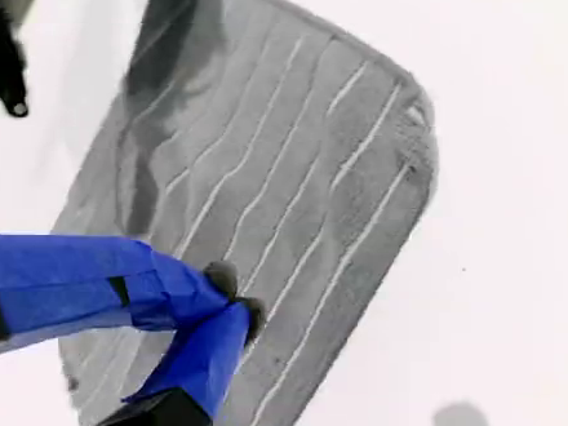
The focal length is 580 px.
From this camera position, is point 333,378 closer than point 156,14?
Yes

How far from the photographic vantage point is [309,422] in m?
0.250

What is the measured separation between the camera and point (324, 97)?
28.4 cm

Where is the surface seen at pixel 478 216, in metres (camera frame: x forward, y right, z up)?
(0.211, 0.070, -0.001)

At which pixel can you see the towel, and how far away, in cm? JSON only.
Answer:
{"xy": [285, 199], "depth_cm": 28.9}

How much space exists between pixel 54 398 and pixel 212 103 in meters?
0.252

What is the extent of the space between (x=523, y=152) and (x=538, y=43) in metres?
0.040

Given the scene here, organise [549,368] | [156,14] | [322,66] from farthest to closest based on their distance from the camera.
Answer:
[156,14] > [322,66] > [549,368]

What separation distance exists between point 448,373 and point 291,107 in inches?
6.15

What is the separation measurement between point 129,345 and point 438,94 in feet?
0.810

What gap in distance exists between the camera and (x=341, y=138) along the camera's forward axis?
0.269 m

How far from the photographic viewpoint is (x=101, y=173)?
45.2 cm

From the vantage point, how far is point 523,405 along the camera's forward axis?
0.610 ft

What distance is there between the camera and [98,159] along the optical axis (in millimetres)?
461

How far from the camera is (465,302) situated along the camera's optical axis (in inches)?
8.17

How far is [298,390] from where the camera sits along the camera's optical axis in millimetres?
257

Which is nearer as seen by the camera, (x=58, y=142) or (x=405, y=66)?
(x=405, y=66)

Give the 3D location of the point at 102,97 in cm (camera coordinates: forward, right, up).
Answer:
(47.6, -14.5, 9.2)
